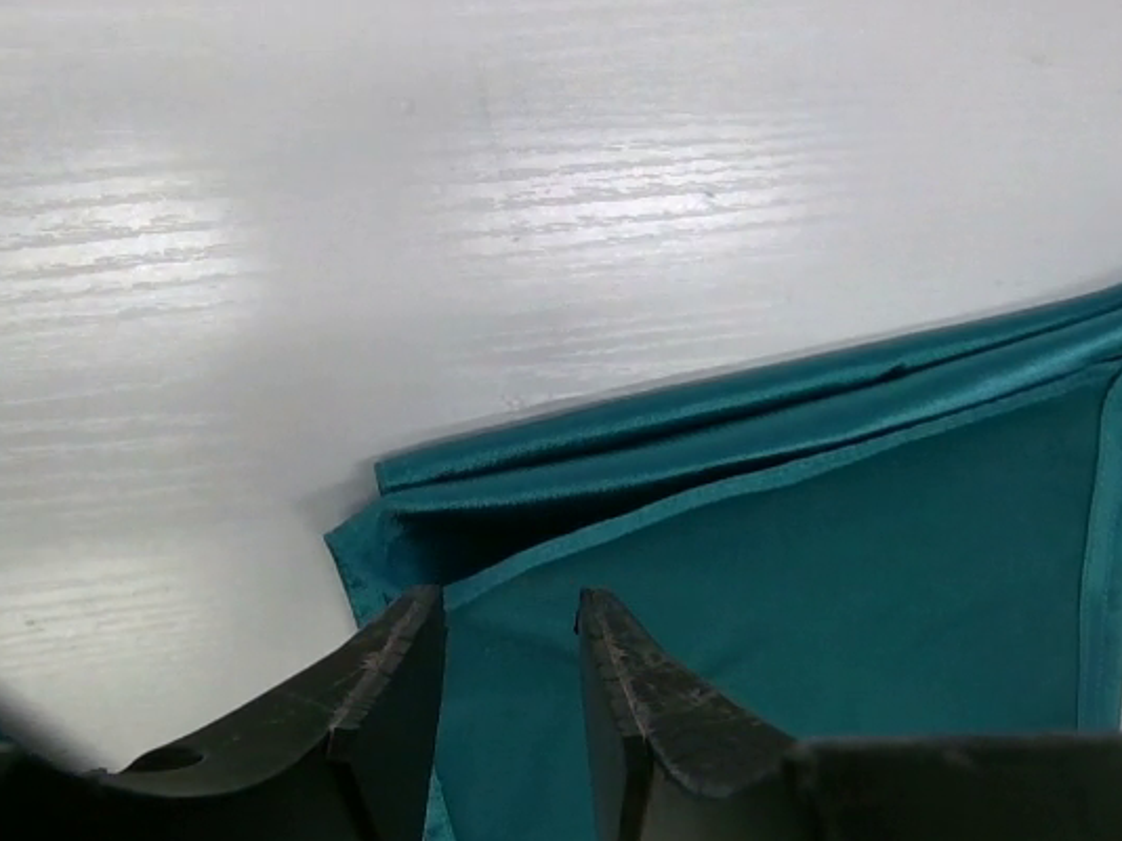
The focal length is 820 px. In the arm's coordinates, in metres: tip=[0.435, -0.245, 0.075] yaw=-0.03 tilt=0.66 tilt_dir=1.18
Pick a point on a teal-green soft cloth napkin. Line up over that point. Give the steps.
Teal-green soft cloth napkin: at (879, 537)
Spot straight below the gripper: (459, 523)
Offset right in the picture ≈ 0.125 m
Offset up in the picture ≈ -0.016 m
Picture right, in the arm's axes = (cos(yaw), sin(yaw)) = (cos(-0.03), sin(-0.03)) = (1.000, -0.030)
Picture up, in the arm's axes = (-sin(yaw), cos(yaw)) = (0.030, 1.000)
Move = offset right × picture right + offset up × picture up = 0.125 × (1.000, -0.030) + (-0.016) × (0.030, 1.000) = (0.125, -0.020) m
Target = tip + move = (0.435, -0.245) + (0.125, -0.020) = (0.560, -0.265) m
Length of the move = √(0.125² + (-0.020)²) = 0.127 m
Lined up already (within 0.02 m)? 0.127 ≥ 0.02, so no
